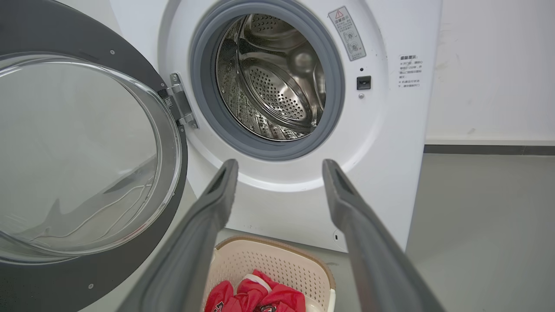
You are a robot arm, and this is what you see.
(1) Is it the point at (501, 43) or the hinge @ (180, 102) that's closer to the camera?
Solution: The hinge @ (180, 102)
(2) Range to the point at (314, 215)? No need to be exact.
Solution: 0.55 m
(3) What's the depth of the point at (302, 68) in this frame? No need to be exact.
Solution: 0.76 m
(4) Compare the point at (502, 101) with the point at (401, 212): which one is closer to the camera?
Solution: The point at (401, 212)
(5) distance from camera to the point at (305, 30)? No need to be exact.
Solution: 0.35 m
